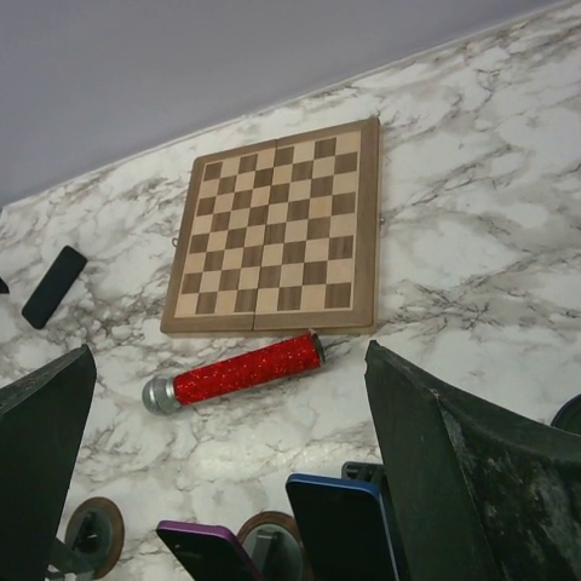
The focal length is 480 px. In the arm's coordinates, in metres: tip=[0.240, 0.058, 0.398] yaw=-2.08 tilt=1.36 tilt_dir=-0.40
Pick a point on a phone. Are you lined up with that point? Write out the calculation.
Phone: at (337, 511)
Where the gripper would land, going straight down: (422, 473)
Error right in the image ≈ -0.045 m
Error up in the image ≈ -0.037 m
Image right, in the arm's axes = (cos(yaw), sin(yaw)) = (cos(-2.08), sin(-2.08)) = (-0.487, -0.873)
Image up, in the arm's axes = (-sin(yaw), cos(yaw)) = (0.873, -0.487)
Move = error right × image right + error up × image up = -0.045 × (-0.487, -0.873) + (-0.037) × (0.873, -0.487) = (-0.010, 0.057) m
Target = tip + move = (0.240, 0.058) + (-0.010, 0.057) = (0.230, 0.115) m
Length of the move = √((-0.010)² + 0.057²) = 0.058 m
Lined up (within 0.02 m)? 0.058 ≥ 0.02, so no
